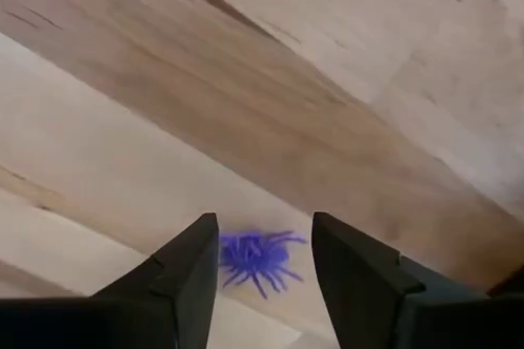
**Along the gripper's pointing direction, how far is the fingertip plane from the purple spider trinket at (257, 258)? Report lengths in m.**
0.015 metres

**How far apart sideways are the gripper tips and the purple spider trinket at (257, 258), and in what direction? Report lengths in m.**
0.003 metres to the left

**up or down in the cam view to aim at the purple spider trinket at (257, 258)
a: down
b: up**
a: down

